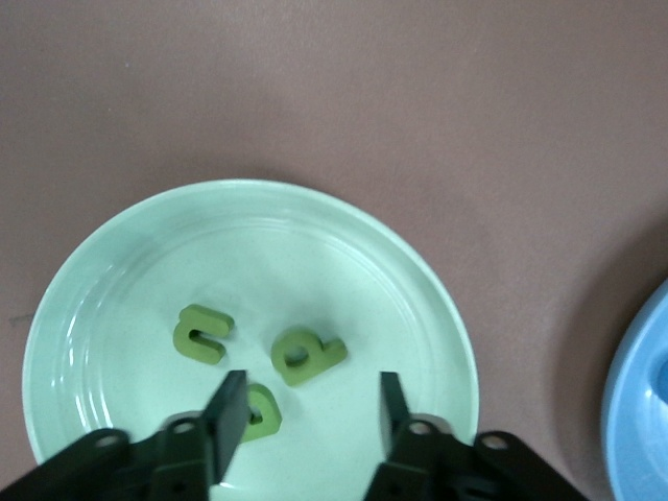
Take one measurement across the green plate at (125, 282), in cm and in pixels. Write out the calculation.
Real size: about 18.6 cm
Opposite edges: (27, 340), (469, 340)
Size in the image = 469 - 27 = 442 px
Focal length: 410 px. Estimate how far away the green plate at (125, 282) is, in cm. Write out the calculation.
Depth = focal length * real size / size in the image = 410 * 18.6 / 442 = 17.3 cm
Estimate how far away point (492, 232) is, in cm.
18.8
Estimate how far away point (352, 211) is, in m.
0.158
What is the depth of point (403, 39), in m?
0.176
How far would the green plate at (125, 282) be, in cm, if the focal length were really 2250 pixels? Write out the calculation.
Depth = focal length * real size / size in the image = 2250 * 18.6 / 442 = 94.7 cm
